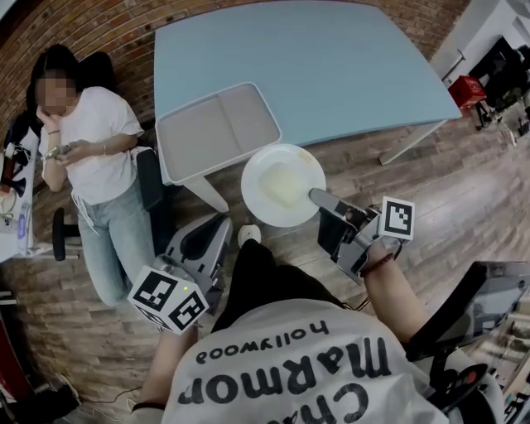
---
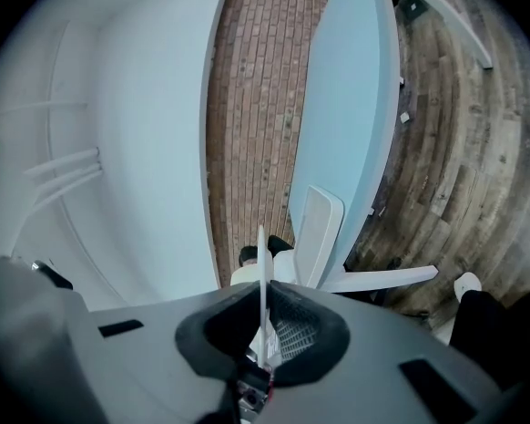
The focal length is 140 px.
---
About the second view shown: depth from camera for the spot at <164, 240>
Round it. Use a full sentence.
In camera coordinates, the spot at <164, 240> has a depth of 50 in.
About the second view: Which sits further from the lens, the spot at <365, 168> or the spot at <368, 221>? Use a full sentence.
Ranking the spot at <368, 221> and the spot at <365, 168> by depth, the farther comes out as the spot at <368, 221>.
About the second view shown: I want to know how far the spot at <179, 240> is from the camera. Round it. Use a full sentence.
The spot at <179, 240> appears at a camera distance of 49 in.
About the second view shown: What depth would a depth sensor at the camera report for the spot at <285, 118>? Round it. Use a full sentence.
Along the camera's viewing axis, the spot at <285, 118> is 33 in out.
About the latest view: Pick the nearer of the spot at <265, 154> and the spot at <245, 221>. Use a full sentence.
Comparing the spot at <265, 154> and the spot at <245, 221>, the smaller distance from the camera belongs to the spot at <265, 154>.
